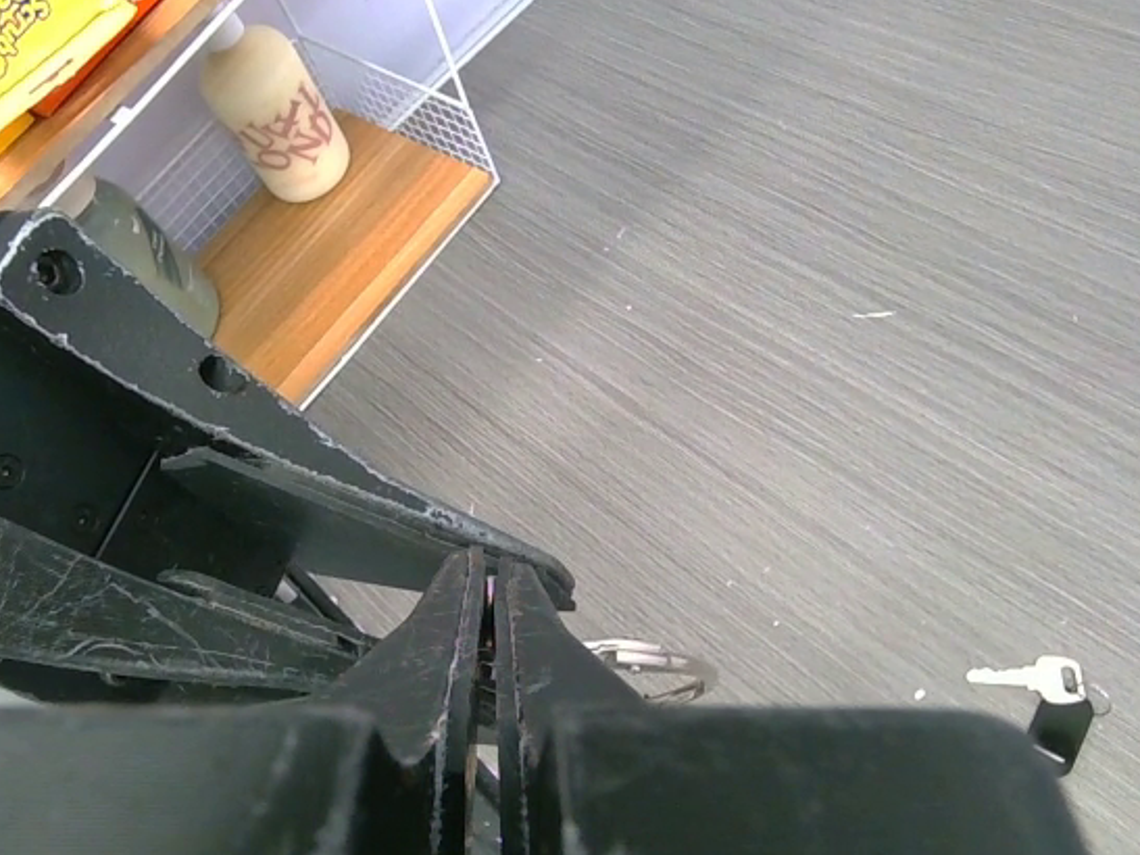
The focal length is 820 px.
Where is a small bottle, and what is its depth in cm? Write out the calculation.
Position in the image: (276, 113)
Opposite edges: (231, 134), (316, 85)
Apparent span = sqrt((316 - 231)^2 + (134 - 85)^2) = 98 px
Real span ≈ 7.4 cm
Distance = focal length * real span / apparent span = 820 * 7.4 / 98 = 61.9 cm
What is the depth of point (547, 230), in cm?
61.5
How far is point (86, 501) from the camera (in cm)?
15.5
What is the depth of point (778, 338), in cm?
53.1
